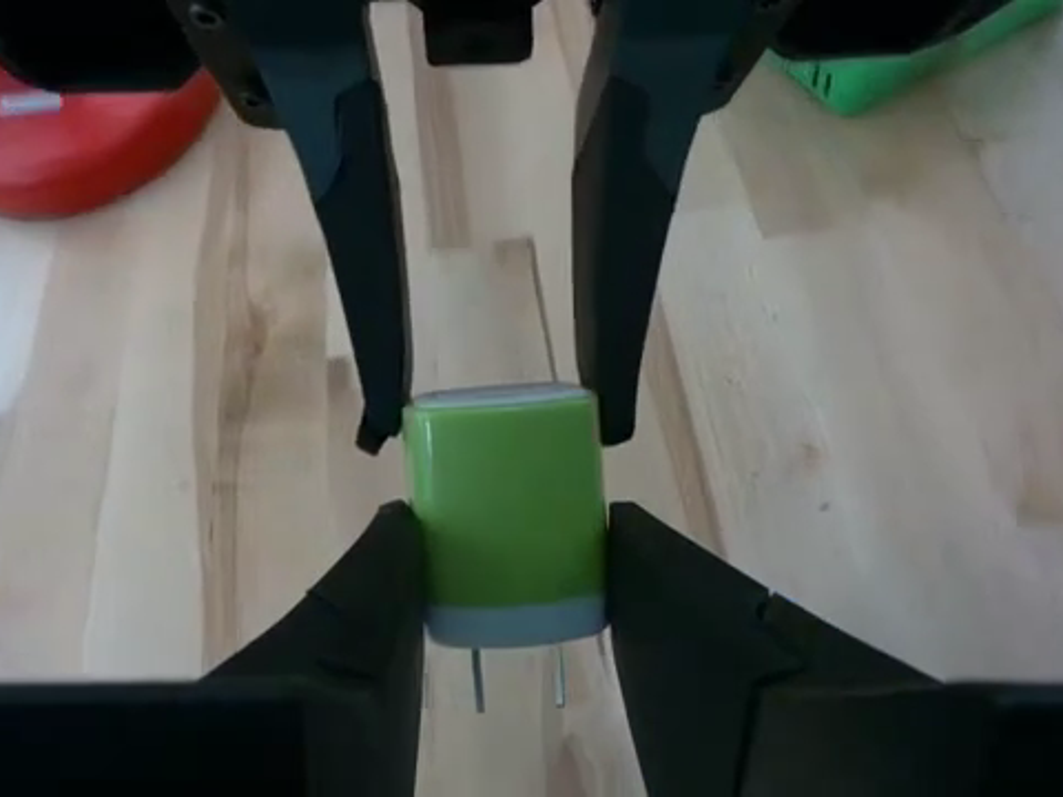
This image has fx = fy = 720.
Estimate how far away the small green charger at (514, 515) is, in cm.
9.9
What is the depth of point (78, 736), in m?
0.035
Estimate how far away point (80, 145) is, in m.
0.325
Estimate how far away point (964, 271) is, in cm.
26.0
